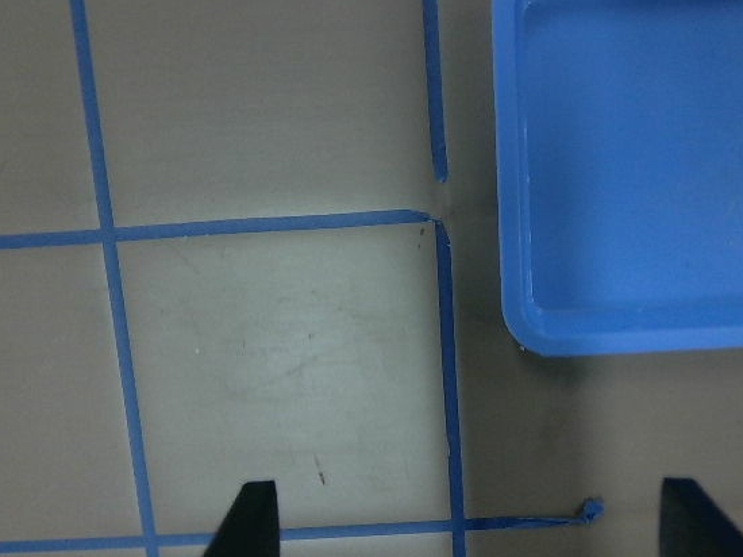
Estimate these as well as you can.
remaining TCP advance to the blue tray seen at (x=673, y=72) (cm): 28.7
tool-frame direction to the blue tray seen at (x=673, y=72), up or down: up
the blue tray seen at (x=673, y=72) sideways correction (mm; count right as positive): +160
